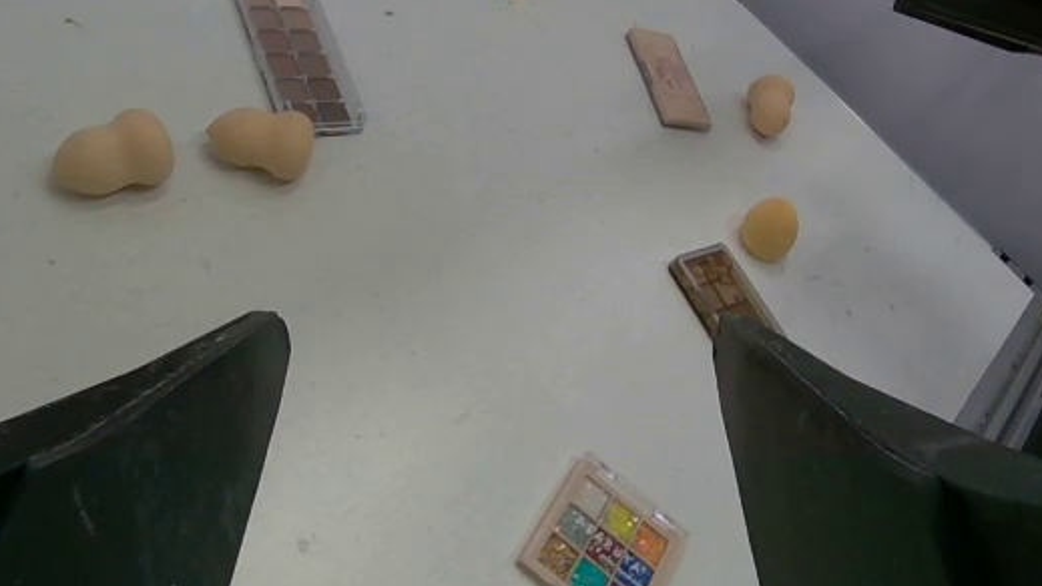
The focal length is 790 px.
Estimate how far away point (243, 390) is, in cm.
13.0
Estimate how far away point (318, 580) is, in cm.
34.3
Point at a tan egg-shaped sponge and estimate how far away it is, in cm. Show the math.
Position in the image: (119, 155)
Edges: (105, 124), (118, 189)
Apparent span = sqrt((118 - 105)**2 + (189 - 124)**2) = 66 px
Physical span ~ 3.2 cm
Depth = focal length * physical span / apparent span = 790 * 3.2 / 66 = 38.3 cm
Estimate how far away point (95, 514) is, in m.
0.09
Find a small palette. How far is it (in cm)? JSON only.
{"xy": [605, 552], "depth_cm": 39.9}
